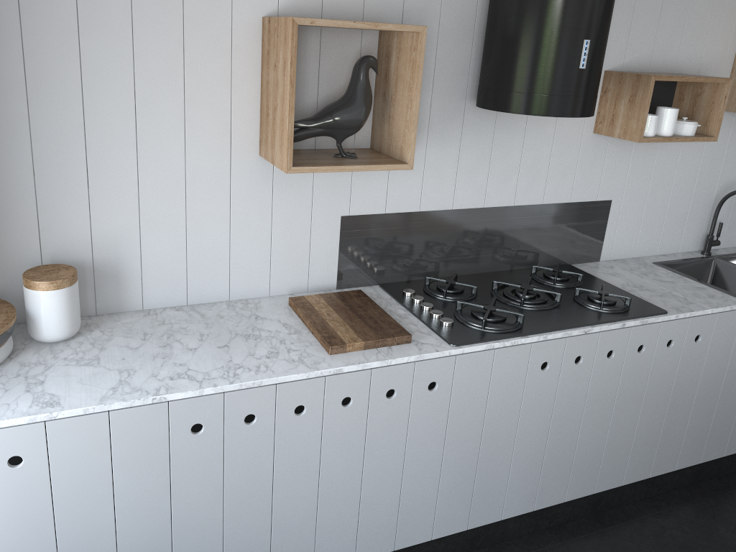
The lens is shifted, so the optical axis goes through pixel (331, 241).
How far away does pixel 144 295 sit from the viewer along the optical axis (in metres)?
2.19

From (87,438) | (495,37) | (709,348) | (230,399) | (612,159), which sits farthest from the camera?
(612,159)

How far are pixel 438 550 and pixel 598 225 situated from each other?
158cm

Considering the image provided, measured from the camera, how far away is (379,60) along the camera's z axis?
223cm

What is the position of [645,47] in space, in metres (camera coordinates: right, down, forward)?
(1.33, -0.82, 2.70)

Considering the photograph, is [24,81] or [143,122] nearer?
[24,81]

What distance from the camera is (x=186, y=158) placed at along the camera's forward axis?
210cm

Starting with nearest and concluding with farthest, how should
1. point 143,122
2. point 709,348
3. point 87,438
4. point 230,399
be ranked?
point 87,438 < point 230,399 < point 143,122 < point 709,348

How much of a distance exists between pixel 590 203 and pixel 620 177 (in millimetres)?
189

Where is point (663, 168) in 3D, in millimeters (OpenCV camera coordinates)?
(1550, -343, 2963)

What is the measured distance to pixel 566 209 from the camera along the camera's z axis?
2810 mm

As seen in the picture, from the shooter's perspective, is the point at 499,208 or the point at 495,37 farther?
the point at 499,208

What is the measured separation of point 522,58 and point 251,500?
1651mm

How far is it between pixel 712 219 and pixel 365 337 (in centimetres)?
213

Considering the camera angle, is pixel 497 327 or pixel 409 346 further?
pixel 497 327

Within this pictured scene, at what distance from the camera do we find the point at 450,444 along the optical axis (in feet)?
7.16

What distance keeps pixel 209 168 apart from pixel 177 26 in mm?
459

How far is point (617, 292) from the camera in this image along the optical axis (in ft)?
8.56

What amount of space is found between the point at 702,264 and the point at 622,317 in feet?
3.47

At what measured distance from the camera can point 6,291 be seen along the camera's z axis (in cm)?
202

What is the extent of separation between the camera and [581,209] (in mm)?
2844

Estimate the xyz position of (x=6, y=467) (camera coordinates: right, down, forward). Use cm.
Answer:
(-82, 57, 160)

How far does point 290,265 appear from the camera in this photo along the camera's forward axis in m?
2.37
